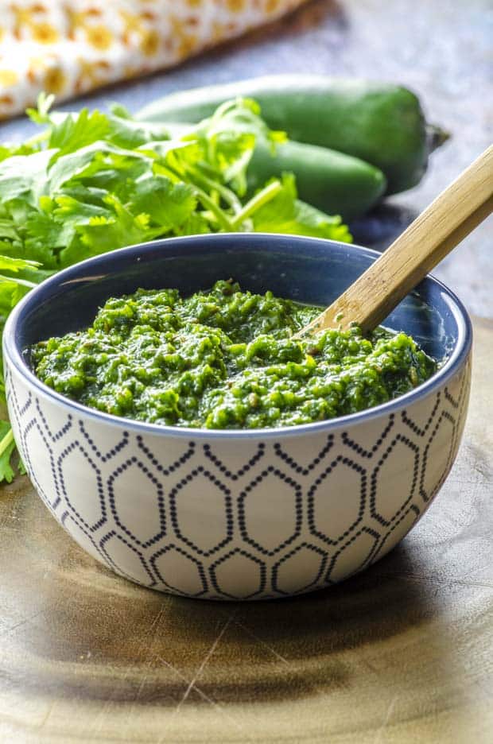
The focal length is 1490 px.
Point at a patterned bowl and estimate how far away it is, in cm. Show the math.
Pixel: (252, 472)
Endpoints: (13, 428), (456, 447)
Span in the image = √((456 − 13)² + (447 − 428)²) = 443 px
Real span ≈ 10.4 cm
Distance from the camera = focal length × real span / span in the image = 1490 × 10.4 / 443 = 35.0 cm
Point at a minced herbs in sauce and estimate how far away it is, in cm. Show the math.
Pixel: (226, 360)
Endpoints: (32, 354), (436, 366)
Span in the image = √((436 − 32)² + (366 − 354)²) = 404 px
Real span ≈ 10.1 cm
Distance from the camera = focal length × real span / span in the image = 1490 × 10.1 / 404 = 37.2 cm
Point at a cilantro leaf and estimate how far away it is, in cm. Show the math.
Pixel: (297, 216)
Endpoints: (261, 207), (350, 234)
Span in the image = √((350 − 261)² + (234 − 207)²) = 93 px
Real span ≈ 3.2 cm
Distance from the camera = focal length × real span / span in the image = 1490 × 3.2 / 93 = 51.3 cm
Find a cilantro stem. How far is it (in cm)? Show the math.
Pixel: (257, 203)
Endpoints: (231, 226), (280, 182)
Span in the image = √((280 − 231)² + (226 − 182)²) = 66 px
Real span ≈ 2.2 cm
Distance from the camera = focal length × real span / span in the image = 1490 × 2.2 / 66 = 49.7 cm
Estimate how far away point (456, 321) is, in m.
0.38
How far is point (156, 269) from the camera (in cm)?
41.8
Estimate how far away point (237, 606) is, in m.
0.37
